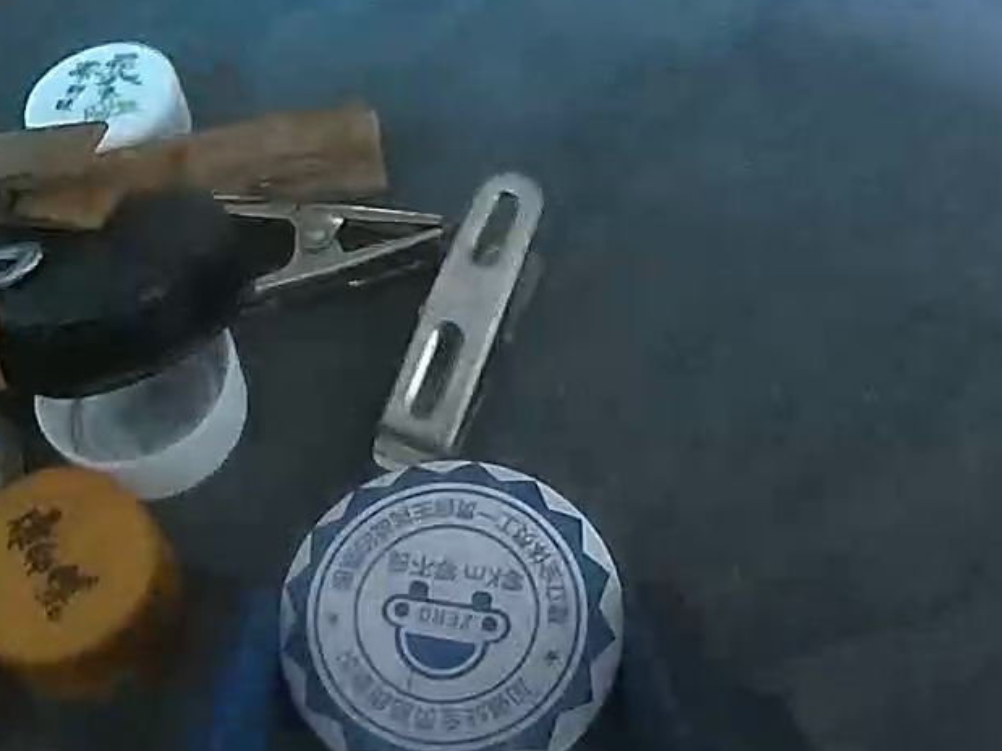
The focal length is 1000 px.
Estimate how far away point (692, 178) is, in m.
0.168
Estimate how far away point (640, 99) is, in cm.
17.9
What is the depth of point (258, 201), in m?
0.157
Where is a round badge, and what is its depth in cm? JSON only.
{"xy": [450, 602], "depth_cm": 11.7}
